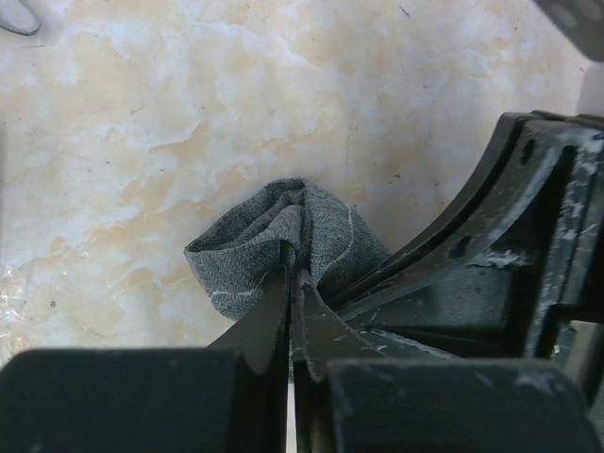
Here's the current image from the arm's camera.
the spot at pixel (274, 233) z-depth - 147 millimetres
lens-to-spot at pixel (225, 171) distance - 188 millimetres
measured distance the spot at pixel (204, 35) to the spot at pixel (274, 233) - 104 millimetres
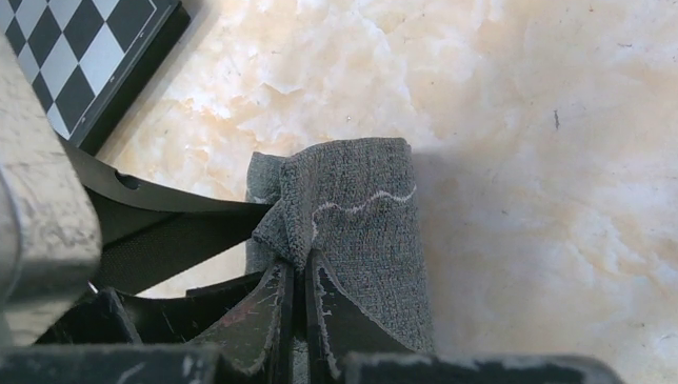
the spot at pixel (312, 103) z-depth - 230 millimetres
lens-to-spot at pixel (556, 323) distance - 168 millimetres
measured distance the spot at pixel (581, 115) to the spot at pixel (517, 326) - 82 millimetres
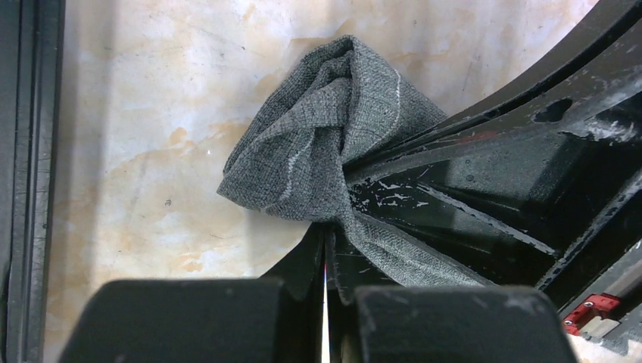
the spot at pixel (537, 179) z-depth - 104 millimetres
lens-to-spot at pixel (416, 114) distance - 128 millimetres
measured distance the spot at pixel (537, 179) to the spot at pixel (68, 161) - 154 millimetres
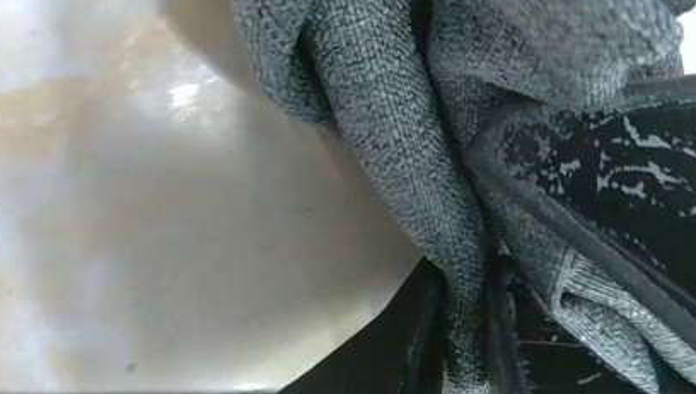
the spot at pixel (113, 62) z-depth - 106 millimetres
lens-to-spot at pixel (232, 367) distance - 133 millimetres
measured distance the spot at pixel (647, 340) to the spot at pixel (113, 62) - 95 millimetres
